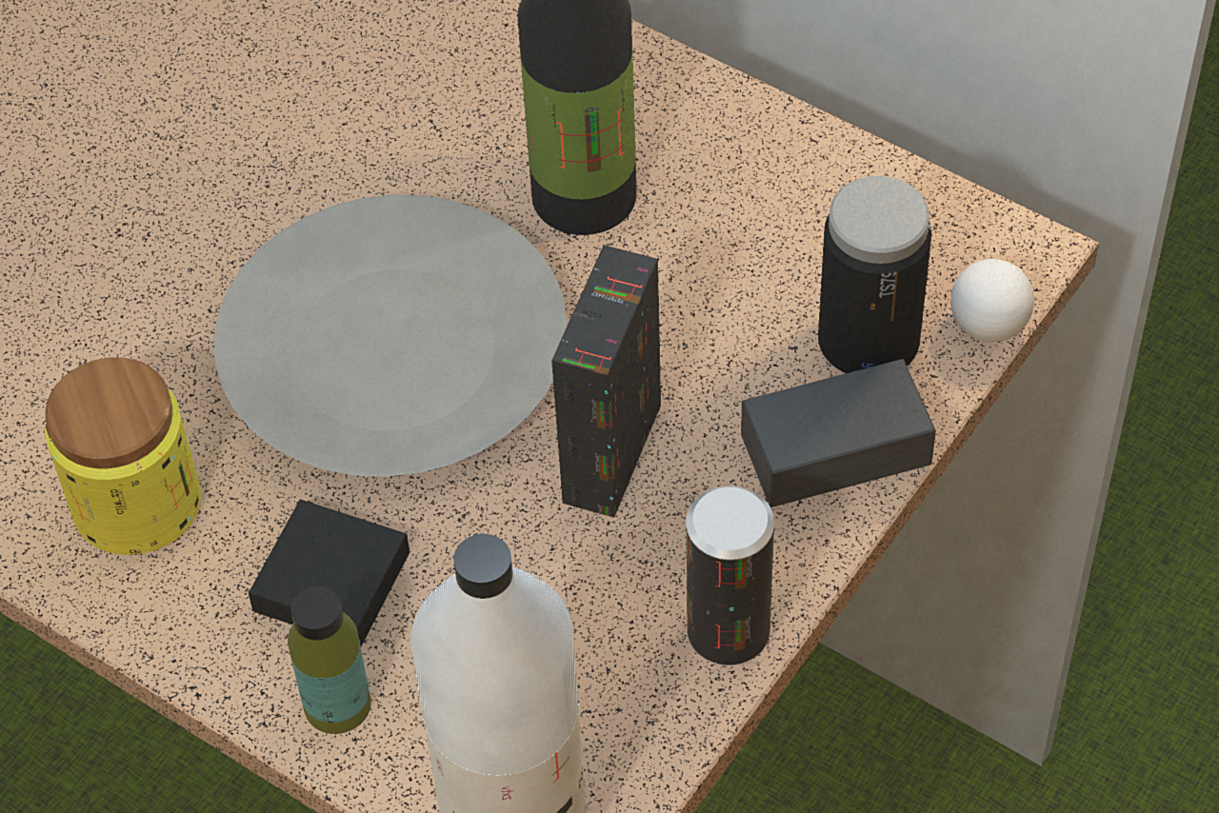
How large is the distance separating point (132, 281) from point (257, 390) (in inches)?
5.83

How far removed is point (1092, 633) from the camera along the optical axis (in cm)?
277.7

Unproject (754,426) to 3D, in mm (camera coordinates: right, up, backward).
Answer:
(95, -13, -1775)

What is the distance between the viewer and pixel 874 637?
2703 millimetres

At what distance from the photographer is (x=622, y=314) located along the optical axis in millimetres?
1682

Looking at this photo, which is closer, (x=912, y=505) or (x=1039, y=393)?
(x=912, y=505)

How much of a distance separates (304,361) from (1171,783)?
3.894 ft

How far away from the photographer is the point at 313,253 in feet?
6.25

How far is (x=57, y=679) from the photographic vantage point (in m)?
2.78

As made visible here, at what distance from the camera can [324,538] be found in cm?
175.4

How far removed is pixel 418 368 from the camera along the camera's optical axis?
1857 millimetres

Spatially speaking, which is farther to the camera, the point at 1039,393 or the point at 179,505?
the point at 1039,393

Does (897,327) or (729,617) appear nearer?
(729,617)

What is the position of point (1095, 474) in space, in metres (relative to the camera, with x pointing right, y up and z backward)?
(0.409, -0.057, -2.277)

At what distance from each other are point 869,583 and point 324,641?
1.10m

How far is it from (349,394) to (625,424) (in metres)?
0.22

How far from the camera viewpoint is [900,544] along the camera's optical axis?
2545mm
